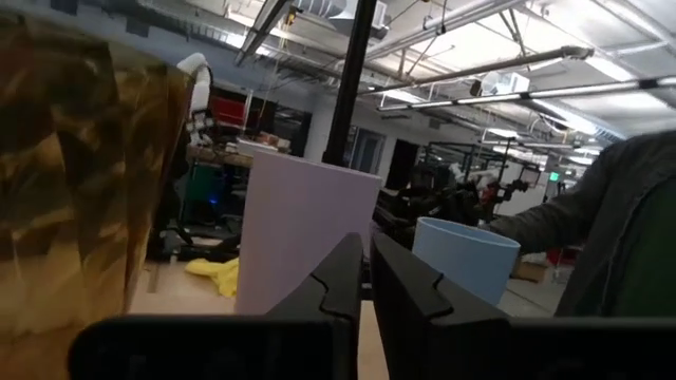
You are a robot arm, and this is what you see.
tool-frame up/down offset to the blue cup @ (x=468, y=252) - Down by 2.7 in.
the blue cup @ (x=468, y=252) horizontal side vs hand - Right.
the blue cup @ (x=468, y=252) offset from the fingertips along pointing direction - 4.7 in.
